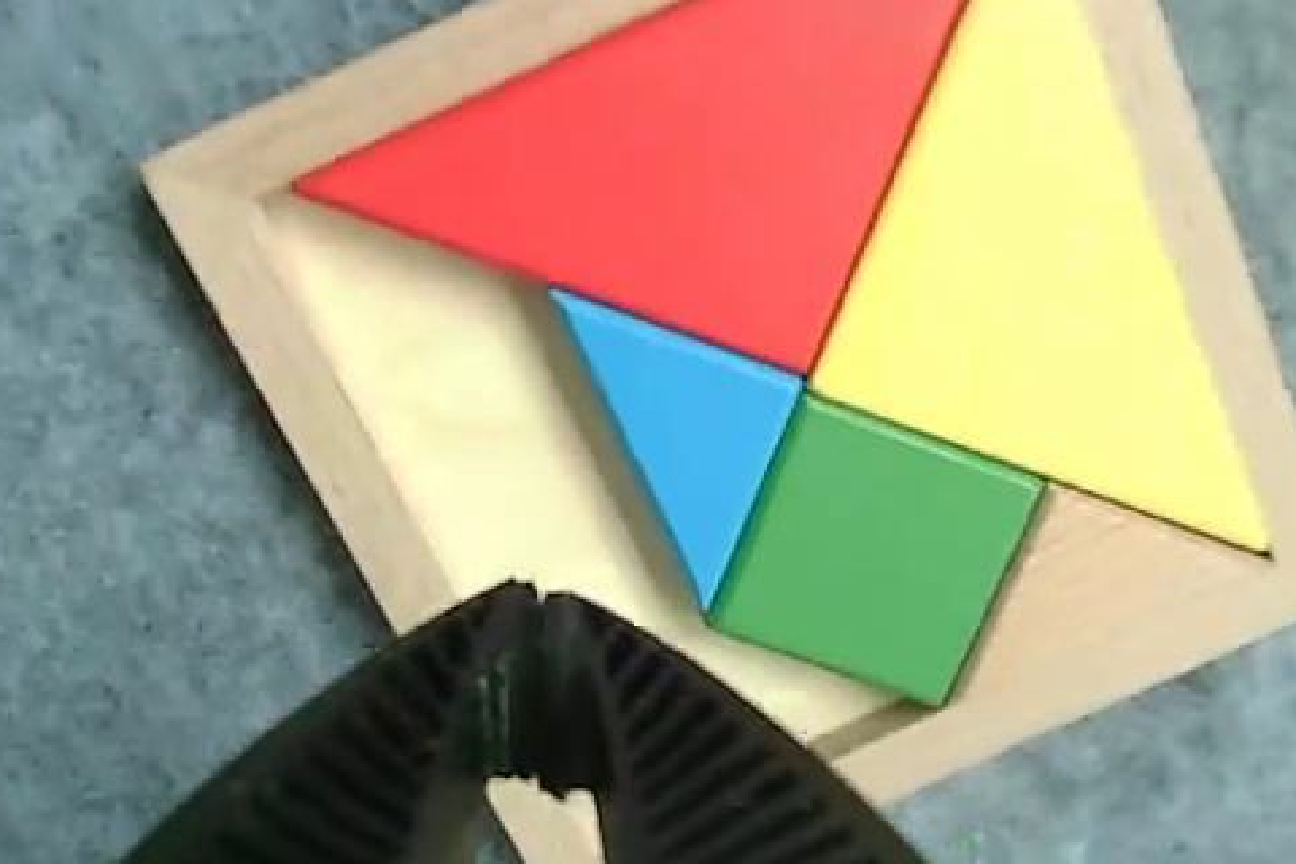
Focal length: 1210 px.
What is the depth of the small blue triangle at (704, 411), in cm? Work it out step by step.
Real span ~ 2.2 cm
Endpoints: (627, 449), (784, 373)
Span in the image = sqrt((784 - 627)**2 + (449 - 373)**2) = 174 px
Distance from the camera = focal length * real span / span in the image = 1210 * 2.2 / 174 = 15.3 cm
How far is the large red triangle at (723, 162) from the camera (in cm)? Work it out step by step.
Real span ~ 4.6 cm
Endpoints: (655, 14), (815, 359)
Span in the image = sqrt((815 - 655)**2 + (359 - 14)**2) = 380 px
Distance from the camera = focal length * real span / span in the image = 1210 * 4.6 / 380 = 14.6 cm
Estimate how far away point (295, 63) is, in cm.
15.1
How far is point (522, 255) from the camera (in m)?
0.15
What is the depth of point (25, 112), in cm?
15.0
